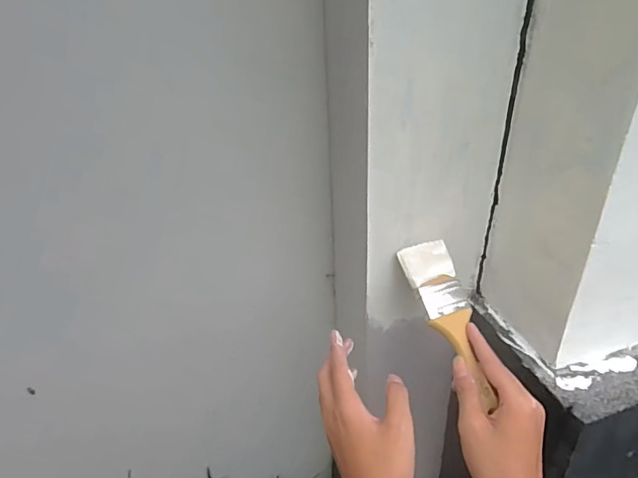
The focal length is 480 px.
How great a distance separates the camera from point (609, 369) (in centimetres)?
46.1

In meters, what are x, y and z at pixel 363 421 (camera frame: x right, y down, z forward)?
(0.037, 0.149, 0.390)

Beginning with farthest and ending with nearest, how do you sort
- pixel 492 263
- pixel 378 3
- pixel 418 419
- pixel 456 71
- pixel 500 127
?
pixel 418 419
pixel 492 263
pixel 500 127
pixel 456 71
pixel 378 3

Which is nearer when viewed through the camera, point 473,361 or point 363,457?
point 363,457

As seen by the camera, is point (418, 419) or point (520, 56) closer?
point (520, 56)

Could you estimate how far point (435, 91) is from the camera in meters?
0.414

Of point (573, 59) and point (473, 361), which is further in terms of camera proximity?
point (473, 361)

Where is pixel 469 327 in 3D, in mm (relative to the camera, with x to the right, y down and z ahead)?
(142, 84, 449)

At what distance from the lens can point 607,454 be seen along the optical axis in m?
0.449

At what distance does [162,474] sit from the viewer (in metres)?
0.766

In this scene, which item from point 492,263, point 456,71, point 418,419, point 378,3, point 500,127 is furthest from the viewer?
point 418,419

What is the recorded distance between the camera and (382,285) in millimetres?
509

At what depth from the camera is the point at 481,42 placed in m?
0.402

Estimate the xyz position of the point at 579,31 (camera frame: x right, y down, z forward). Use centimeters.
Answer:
(19.9, -15.8, 35.9)

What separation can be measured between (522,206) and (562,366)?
0.528 ft

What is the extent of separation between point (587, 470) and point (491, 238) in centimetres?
24.2

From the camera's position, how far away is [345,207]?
584 mm

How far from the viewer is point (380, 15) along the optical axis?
0.371 meters

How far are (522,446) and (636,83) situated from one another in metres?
0.280

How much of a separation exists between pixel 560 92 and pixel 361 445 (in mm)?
330

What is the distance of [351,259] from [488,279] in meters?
0.169

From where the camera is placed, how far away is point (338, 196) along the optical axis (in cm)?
58.0

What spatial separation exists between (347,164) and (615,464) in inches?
16.34
